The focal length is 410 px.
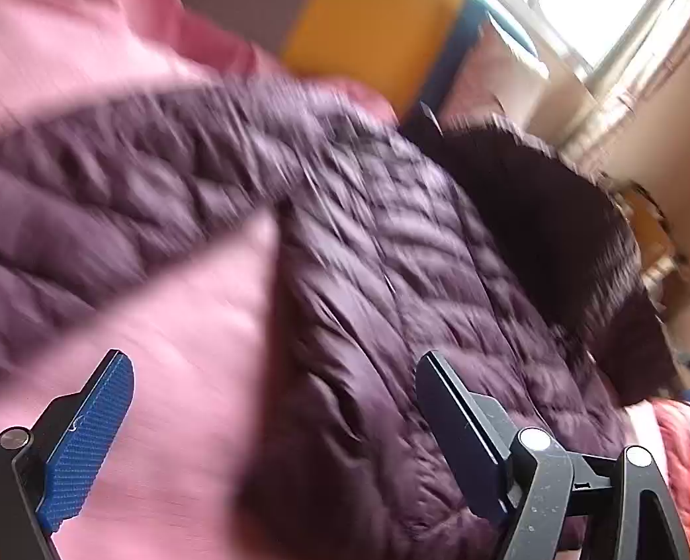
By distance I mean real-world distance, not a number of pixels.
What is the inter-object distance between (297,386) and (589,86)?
6.892 ft

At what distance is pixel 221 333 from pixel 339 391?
0.219 feet

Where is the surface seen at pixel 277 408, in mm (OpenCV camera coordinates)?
(-31, 62, 187)

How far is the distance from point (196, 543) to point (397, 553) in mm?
87

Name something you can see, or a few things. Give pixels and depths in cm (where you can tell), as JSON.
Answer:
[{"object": "dark purple quilted puffer jacket", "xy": [409, 283], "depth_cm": 29.3}, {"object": "dark furry hood", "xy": [540, 207]}]

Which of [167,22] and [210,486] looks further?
[167,22]

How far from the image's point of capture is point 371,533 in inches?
6.06

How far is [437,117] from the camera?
1095 millimetres

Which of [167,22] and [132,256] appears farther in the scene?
[167,22]

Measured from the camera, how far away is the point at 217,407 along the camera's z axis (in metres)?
0.176

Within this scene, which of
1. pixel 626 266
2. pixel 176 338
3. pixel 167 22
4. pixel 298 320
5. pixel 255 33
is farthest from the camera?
pixel 255 33

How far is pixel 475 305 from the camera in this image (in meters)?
0.324

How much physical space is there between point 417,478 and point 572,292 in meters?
0.357

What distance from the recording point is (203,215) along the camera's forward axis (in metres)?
0.240

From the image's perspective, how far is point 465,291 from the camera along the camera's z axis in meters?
0.329

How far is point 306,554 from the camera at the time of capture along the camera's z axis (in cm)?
15.3

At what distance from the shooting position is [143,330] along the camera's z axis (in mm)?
173

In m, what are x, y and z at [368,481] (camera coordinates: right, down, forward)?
(0.013, 0.088, 0.164)
